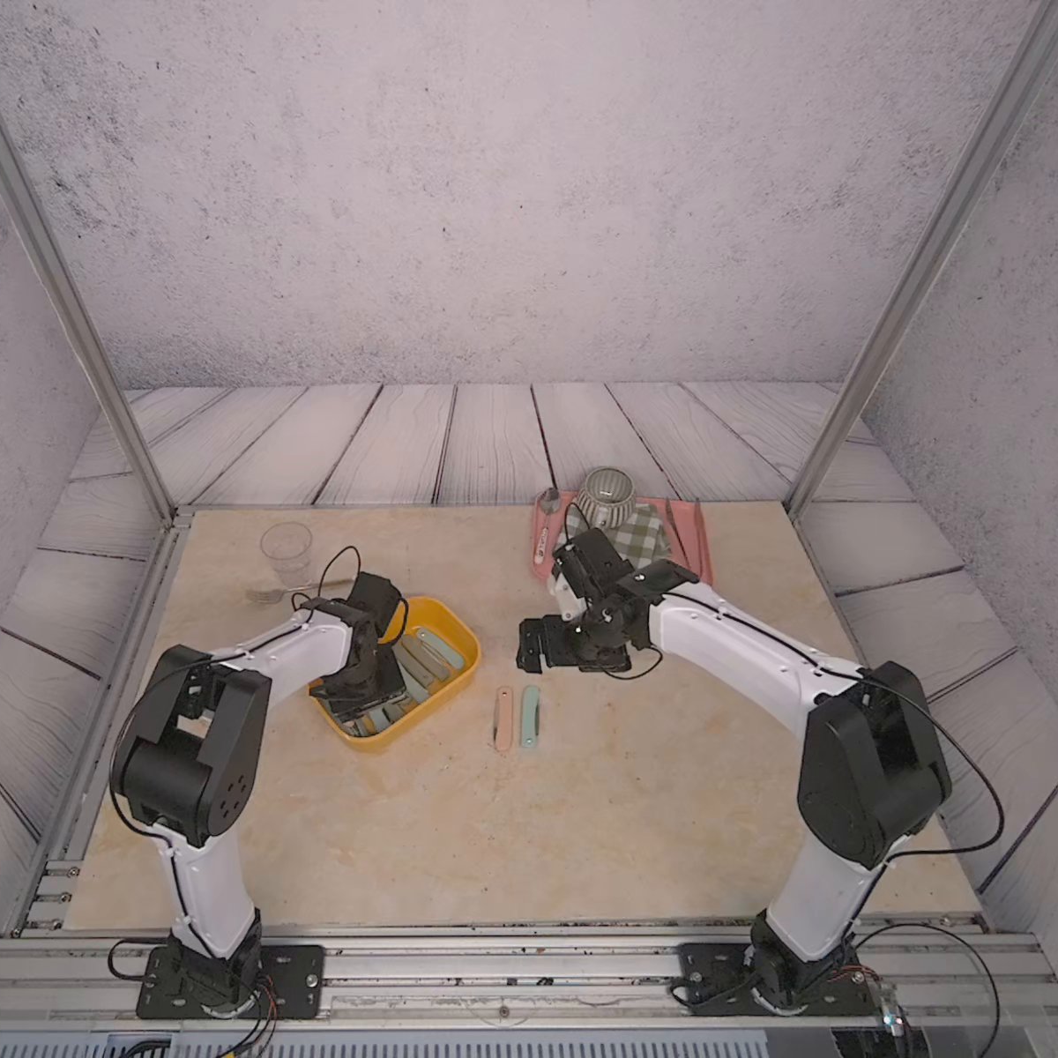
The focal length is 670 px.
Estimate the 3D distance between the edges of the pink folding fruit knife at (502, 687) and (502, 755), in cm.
9.7
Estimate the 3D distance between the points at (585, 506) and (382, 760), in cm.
54.6
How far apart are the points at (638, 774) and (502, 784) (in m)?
0.187
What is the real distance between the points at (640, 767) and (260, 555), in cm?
65.0
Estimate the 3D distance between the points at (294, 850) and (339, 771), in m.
0.113
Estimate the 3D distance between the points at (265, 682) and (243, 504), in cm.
81.4
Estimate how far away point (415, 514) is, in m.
1.236
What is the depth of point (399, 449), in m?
1.177
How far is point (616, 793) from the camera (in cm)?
89.1
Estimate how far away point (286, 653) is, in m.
0.600
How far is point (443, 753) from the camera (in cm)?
93.5
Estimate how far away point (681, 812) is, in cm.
87.5
